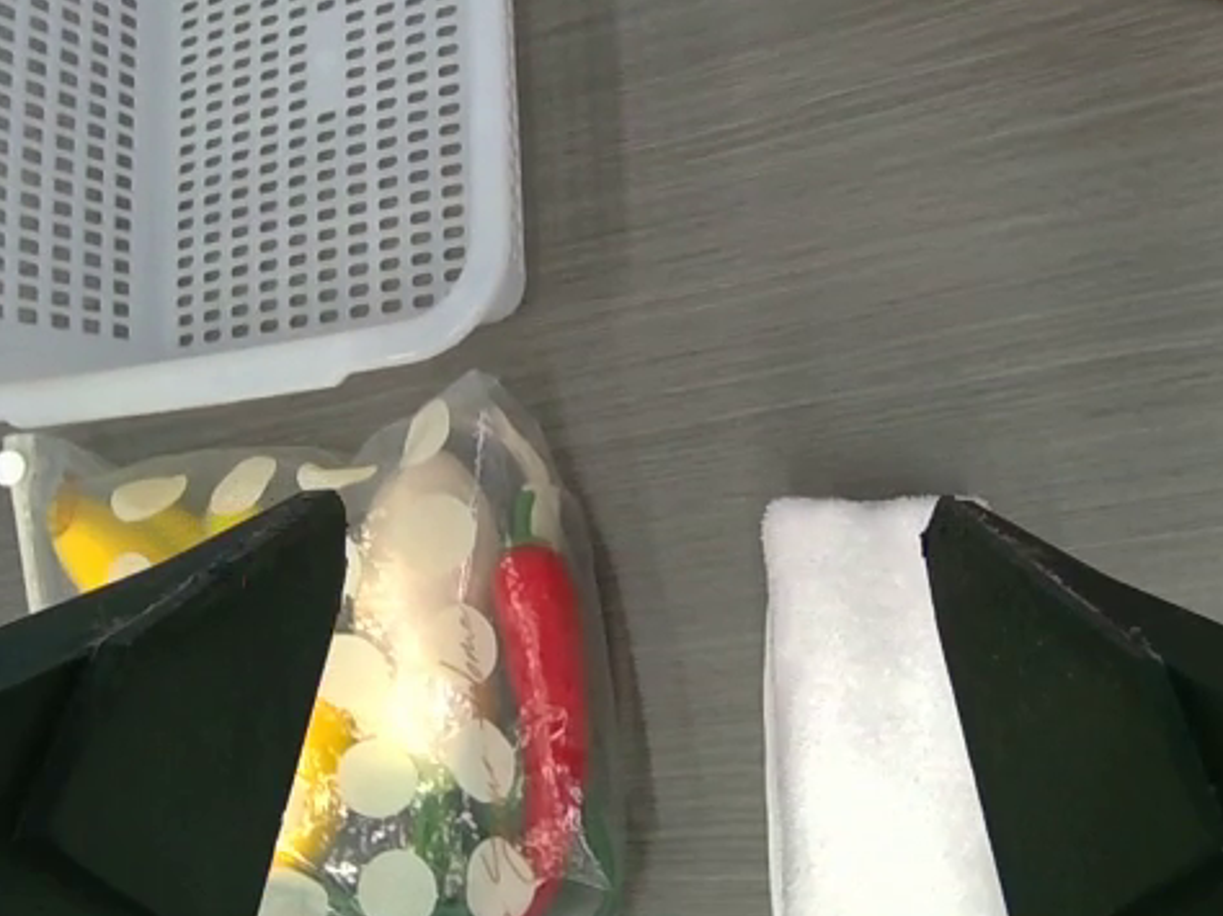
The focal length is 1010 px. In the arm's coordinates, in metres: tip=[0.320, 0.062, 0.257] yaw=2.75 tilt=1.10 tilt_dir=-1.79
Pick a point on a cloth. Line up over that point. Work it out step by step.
Cloth: pixel (888, 912)
Spot straight below the gripper: (819, 561)
Error right in the picture ≈ 0.018 m
Error up in the picture ≈ -0.101 m
Picture right, in the arm's axes = (cos(yaw), sin(yaw)) = (cos(2.75), sin(2.75)) = (-0.924, 0.382)
Picture up, in the arm's axes = (-sin(yaw), cos(yaw)) = (-0.382, -0.924)
Move = error right · picture right + error up · picture up = 0.018 · (-0.924, 0.382) + (-0.101) · (-0.382, -0.924) = (0.022, 0.100) m
New position = tip + move = (0.320, 0.062) + (0.022, 0.100) = (0.342, 0.162) m
Length of the move = √(0.022² + 0.100²) = 0.102 m
Lined up before moving (within 0.02 m)? 0.102 ≥ 0.02, so no
